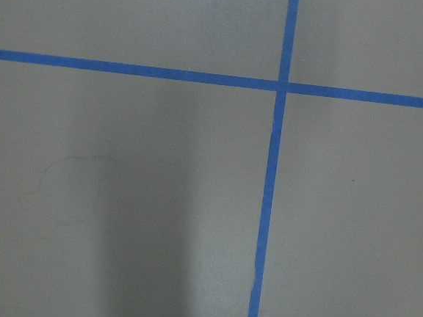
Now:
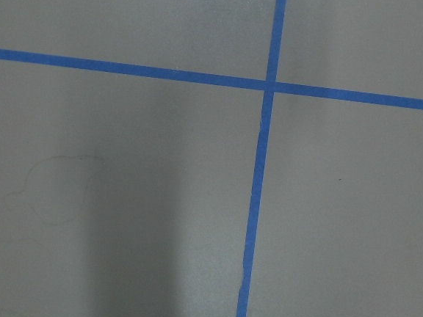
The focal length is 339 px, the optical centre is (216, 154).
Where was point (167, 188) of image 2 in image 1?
[180, 188]
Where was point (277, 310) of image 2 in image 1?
[290, 312]
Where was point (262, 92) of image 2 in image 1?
[274, 92]
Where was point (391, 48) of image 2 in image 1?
[405, 47]
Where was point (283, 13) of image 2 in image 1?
[296, 13]
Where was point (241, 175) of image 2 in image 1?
[254, 176]
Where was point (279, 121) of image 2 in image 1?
[291, 122]
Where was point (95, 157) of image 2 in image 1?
[108, 157]
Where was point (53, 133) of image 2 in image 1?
[67, 134]
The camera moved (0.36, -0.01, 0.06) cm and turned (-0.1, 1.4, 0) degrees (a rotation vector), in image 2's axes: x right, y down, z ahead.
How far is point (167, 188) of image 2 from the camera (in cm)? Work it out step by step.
Same point in image 1: (180, 188)
Lens distortion: small
Without the rotation = (180, 188) rotated by (0.1, -1.4, 0) degrees = (172, 188)
Disparity in x = 172 - 167 = 5 px, too small to triangulate
Depth ≈ 34.6 cm
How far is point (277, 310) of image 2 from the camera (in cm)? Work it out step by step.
Same point in image 1: (290, 312)
Lens distortion: small
Without the rotation = (290, 312) rotated by (0.1, -1.4, 0) degrees = (281, 310)
Disparity in x = 281 - 277 = 4 px, too small to triangulate
Depth ≈ 35.7 cm
